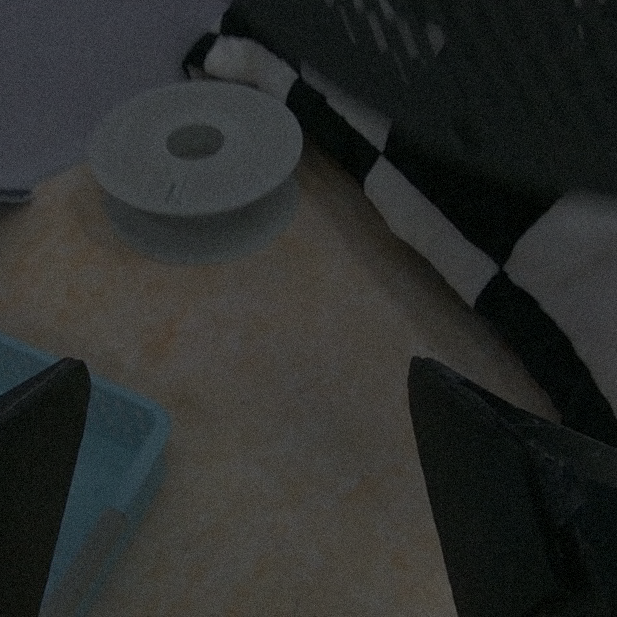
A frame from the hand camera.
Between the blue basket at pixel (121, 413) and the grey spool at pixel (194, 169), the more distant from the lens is the grey spool.
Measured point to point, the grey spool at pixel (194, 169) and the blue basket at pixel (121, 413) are 239 mm apart.
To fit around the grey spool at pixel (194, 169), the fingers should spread 181 mm.
